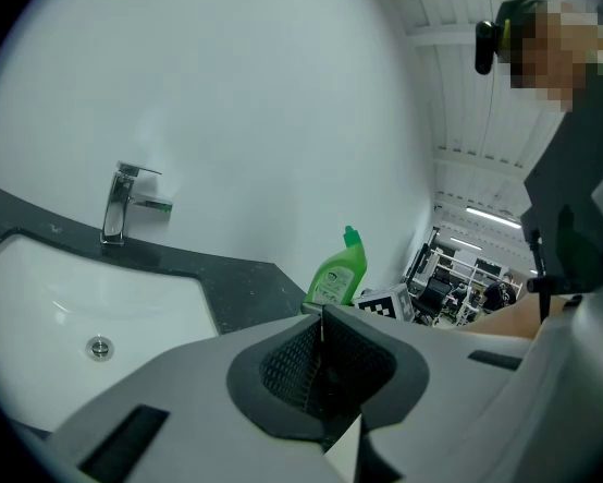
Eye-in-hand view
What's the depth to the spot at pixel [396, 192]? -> Approx. 121 centimetres.
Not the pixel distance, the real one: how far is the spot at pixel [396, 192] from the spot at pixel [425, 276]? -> Approx. 276 centimetres.
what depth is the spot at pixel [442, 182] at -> Approx. 243 centimetres.
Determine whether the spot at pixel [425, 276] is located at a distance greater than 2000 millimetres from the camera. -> Yes.
